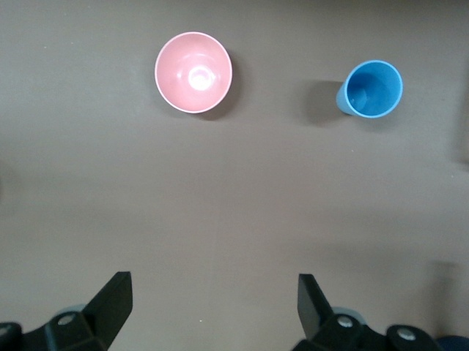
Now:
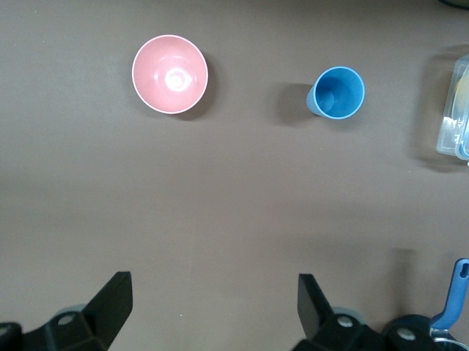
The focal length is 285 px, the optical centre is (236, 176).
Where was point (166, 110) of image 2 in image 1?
[189, 109]
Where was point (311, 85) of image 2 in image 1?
[341, 82]
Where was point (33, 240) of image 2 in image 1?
[58, 238]
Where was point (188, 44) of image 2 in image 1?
[212, 42]
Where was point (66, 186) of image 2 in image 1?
[90, 186]
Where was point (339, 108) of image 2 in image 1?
[373, 106]
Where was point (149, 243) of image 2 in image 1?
[169, 246]
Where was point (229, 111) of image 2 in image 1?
[254, 110]
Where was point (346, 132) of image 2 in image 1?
[380, 133]
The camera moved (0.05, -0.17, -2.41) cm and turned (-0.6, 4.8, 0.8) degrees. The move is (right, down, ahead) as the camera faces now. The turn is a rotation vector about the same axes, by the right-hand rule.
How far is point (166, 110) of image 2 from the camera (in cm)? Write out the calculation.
Same point in image 1: (189, 109)
Lens distortion: small
With the camera's turn undone = (189, 109) rotated by (0.6, -4.8, -0.8) degrees = (163, 105)
Shift in y = 105 - 110 = -5 px, too small to triangulate
Depth by eye ≈ 52.5 cm
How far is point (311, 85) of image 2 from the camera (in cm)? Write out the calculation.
Same point in image 1: (341, 82)
Lens distortion: small
With the camera's turn undone = (341, 82) rotated by (0.6, -4.8, -0.8) degrees = (314, 80)
Shift in y = 80 - 85 = -5 px, too small to triangulate
Depth by eye ≈ 55.4 cm
